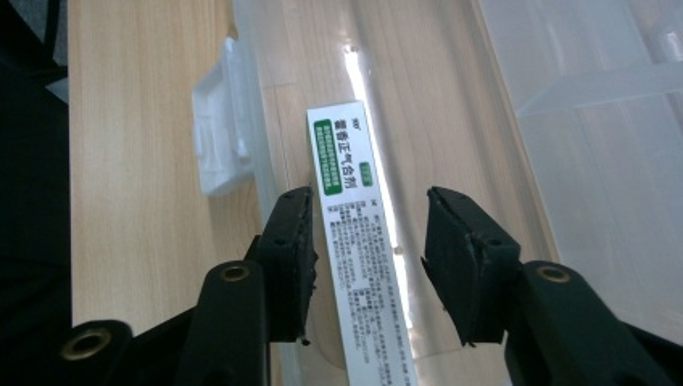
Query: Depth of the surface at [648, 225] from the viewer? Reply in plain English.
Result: Estimated at 10.2 inches.
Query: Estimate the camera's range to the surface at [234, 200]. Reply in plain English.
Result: The surface at [234, 200] sits about 9.8 inches away.
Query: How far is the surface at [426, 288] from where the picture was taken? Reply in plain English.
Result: The depth is 9.5 inches.
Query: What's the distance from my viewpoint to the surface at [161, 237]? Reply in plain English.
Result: Its depth is about 9.5 inches.
